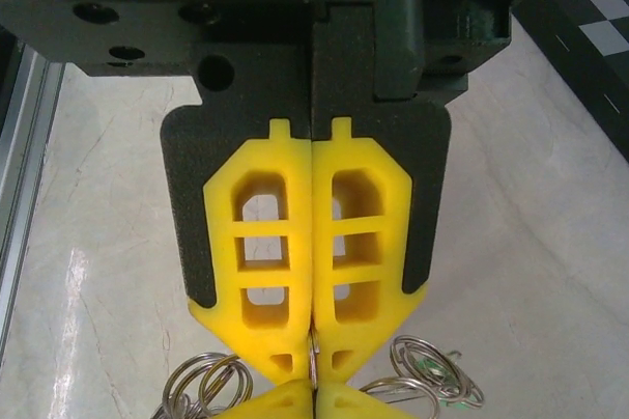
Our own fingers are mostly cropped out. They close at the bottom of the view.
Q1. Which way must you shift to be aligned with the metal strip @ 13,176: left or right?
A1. Left, judging by the image.

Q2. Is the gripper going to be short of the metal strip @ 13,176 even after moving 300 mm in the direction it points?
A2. No.

